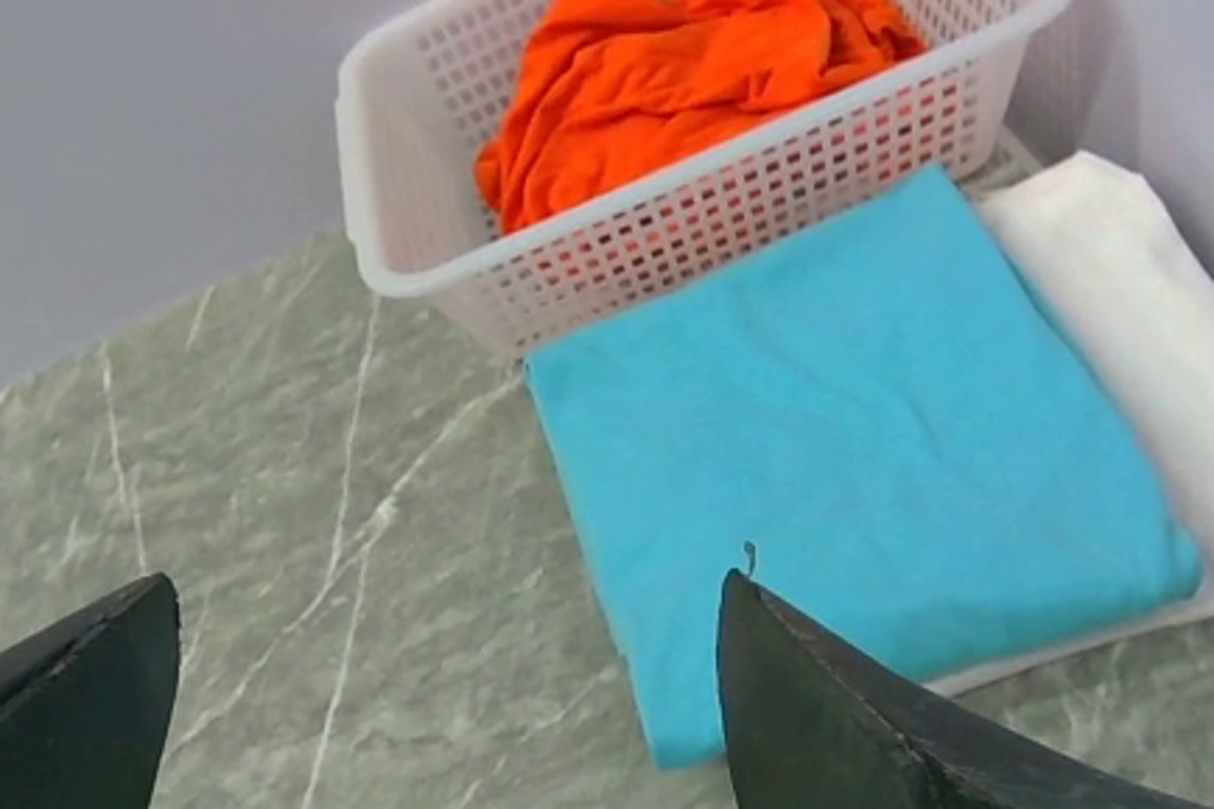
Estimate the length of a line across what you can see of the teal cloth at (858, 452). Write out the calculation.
Real size ≈ 20.3 cm
Edge pixels: (587, 549), (1088, 372)
Apparent size = sqrt((1088 - 587)^2 + (549 - 372)^2) = 531 px
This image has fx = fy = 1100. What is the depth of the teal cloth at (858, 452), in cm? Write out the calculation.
Distance from the camera = focal length * real size / apparent size = 1100 * 20.3 / 531 = 42.1 cm
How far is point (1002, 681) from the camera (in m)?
0.41
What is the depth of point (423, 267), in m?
0.58
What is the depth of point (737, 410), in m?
0.47
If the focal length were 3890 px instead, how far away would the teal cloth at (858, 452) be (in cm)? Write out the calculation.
Distance from the camera = focal length * real size / apparent size = 3890 * 20.3 / 531 = 148.7 cm
